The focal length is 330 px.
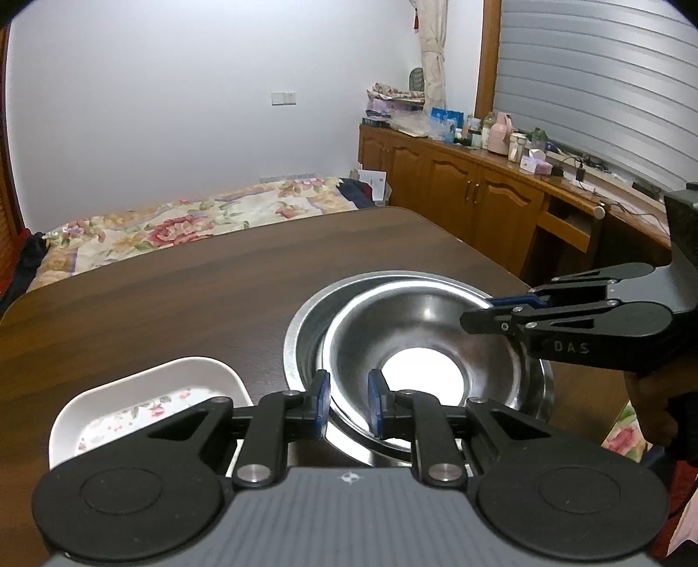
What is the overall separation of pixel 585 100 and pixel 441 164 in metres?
0.899

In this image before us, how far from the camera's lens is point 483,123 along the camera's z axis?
5.079 feet

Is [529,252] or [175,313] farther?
[529,252]

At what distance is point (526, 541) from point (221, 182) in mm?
2231

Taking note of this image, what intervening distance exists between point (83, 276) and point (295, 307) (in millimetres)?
313

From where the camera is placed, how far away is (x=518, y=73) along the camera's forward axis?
1342 mm

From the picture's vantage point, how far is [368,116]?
80.87 inches

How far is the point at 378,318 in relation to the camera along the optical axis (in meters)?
0.211

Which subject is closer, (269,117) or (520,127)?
(520,127)

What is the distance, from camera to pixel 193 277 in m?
0.340

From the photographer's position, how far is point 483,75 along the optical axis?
58.43 inches

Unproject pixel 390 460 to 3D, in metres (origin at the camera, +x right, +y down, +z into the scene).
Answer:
(0.016, 0.066, 0.127)

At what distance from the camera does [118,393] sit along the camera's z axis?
177mm

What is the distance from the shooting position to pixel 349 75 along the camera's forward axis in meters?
1.853

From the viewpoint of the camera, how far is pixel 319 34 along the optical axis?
1580 mm

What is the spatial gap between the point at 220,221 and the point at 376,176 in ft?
4.086

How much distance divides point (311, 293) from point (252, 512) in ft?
0.936

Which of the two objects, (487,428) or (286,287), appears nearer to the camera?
(487,428)

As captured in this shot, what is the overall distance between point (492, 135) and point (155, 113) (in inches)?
76.03

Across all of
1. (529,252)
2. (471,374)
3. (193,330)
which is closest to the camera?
(471,374)

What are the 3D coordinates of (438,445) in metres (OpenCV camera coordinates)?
(0.020, 0.034, 0.070)

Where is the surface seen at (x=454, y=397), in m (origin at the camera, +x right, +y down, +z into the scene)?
(0.064, 0.059, 0.195)

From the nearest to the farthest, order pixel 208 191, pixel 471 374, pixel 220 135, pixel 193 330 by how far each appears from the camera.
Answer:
pixel 471 374, pixel 193 330, pixel 220 135, pixel 208 191
